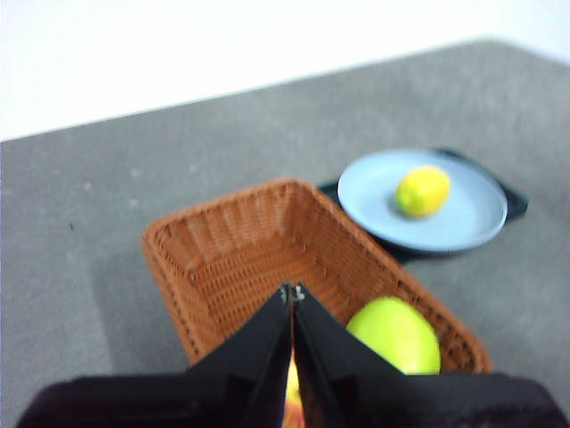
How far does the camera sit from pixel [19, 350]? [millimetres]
365 millimetres
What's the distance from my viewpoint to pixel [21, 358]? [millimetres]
360 millimetres
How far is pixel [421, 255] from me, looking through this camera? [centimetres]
46.4 centimetres
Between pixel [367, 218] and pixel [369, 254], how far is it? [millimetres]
123 millimetres
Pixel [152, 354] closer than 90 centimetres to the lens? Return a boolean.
True
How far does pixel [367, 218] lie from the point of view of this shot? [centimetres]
50.1 centimetres
